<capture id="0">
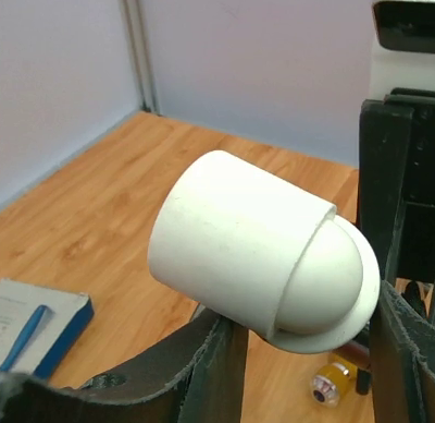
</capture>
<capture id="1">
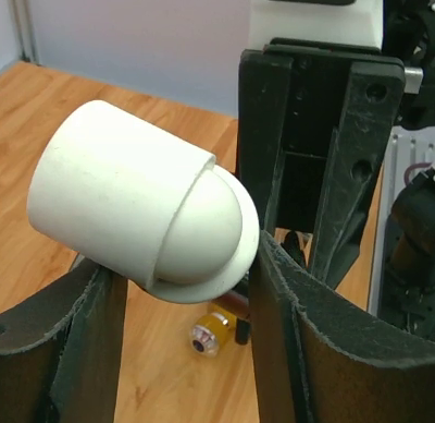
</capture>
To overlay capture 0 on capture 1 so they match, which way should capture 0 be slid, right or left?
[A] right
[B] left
[B]
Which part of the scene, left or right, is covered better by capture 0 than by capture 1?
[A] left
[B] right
[A]
